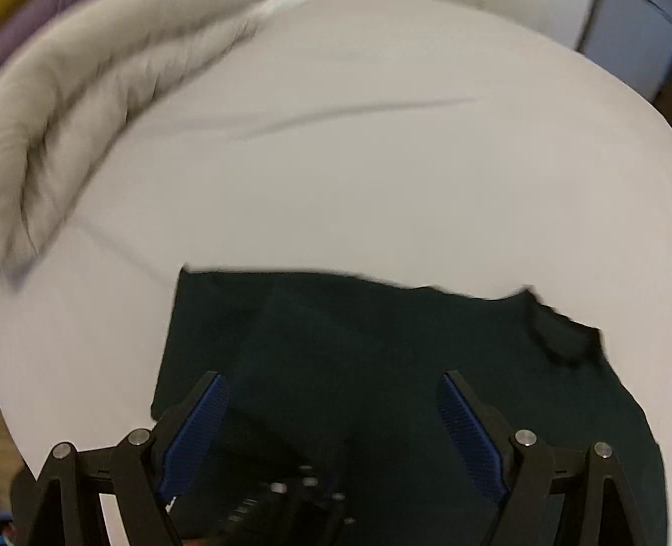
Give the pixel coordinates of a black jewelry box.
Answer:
not visible
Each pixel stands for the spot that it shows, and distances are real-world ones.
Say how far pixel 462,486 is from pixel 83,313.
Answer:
approximately 0.413m
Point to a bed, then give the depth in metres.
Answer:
379,169, 0.323m
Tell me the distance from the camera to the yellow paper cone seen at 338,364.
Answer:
no yellow paper cone visible
